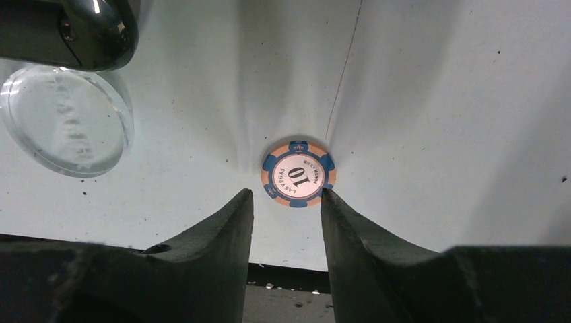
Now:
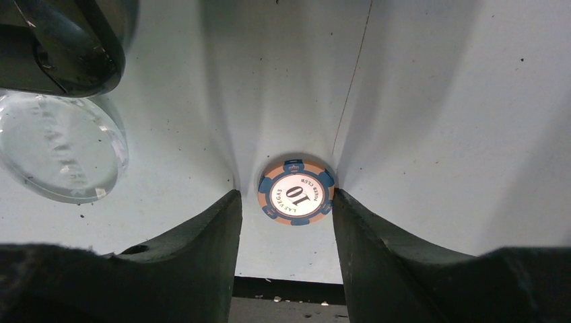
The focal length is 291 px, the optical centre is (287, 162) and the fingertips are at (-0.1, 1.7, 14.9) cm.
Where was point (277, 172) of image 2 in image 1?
[282, 151]
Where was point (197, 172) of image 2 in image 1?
[198, 152]
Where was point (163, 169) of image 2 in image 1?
[166, 148]
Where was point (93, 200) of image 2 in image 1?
[97, 176]
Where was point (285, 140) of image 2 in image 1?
[282, 122]
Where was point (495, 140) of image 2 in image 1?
[477, 128]
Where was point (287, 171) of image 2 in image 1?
[292, 150]
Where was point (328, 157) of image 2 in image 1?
[324, 141]
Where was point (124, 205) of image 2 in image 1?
[126, 183]
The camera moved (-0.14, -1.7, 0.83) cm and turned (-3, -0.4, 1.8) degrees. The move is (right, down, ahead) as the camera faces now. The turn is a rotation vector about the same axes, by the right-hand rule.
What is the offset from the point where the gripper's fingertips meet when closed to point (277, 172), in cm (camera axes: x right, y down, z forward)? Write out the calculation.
In image 1: (282, 151)
Lens distortion: small
Without the rotation = (282, 151) rotated by (3, 0.4, -1.8) degrees = (283, 136)
Parallax in y = 136 - 172 = -36 px
Pixels from centre = 136 - 162 = -26 px
Depth = (focal length * move down - pixels from centre * move ahead) / parallax = (291 * (-1.7) - (-26) * 0.83) / (-36) = (-494.7 - (-21.58)) / (-36) = -473.12 / (-36) = 13.1 cm
Right of the camera = (x - centre x) * depth / focal length = (277 - 287) * 13.1 / 291 = -0.5 cm
Down from the camera = (y - centre y) * depth / focal length = (172 - 162) * 13.1 / 291 = 0.5 cm
Offset = (right, down, depth) - fingertips = (-0.5, 0.5, 13.1) - (-0.1, 1.7, 14.9) = (-0.4, -1.2, -1.8) cm
Would the fingertips close on that exact spot? no
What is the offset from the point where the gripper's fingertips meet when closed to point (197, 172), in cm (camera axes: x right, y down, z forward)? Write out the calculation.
In image 1: (198, 152)
Lens distortion: small
Without the rotation = (198, 152) rotated by (3, 0.4, -1.8) degrees = (199, 140)
Parallax in y = 140 - 172 = -32 px
Pixels from centre = 140 - 162 = -22 px
Depth = (focal length * move down - pixels from centre * move ahead) / parallax = (291 * (-1.7) - (-22) * 0.83) / (-32) = (-494.7 - (-18.26)) / (-32) = -476.44 / (-32) = 14.9 cm
Right of the camera = (x - centre x) * depth / focal length = (197 - 287) * 14.9 / 291 = -4.6 cm
Down from the camera = (y - centre y) * depth / focal length = (172 - 162) * 14.9 / 291 = 0.5 cm
Offset = (right, down, depth) - fingertips = (-4.6, 0.5, 14.9) - (-0.1, 1.7, 14.9) = (-4.5, -1.2, 0.0) cm
Would the fingertips close on that exact spot? maybe
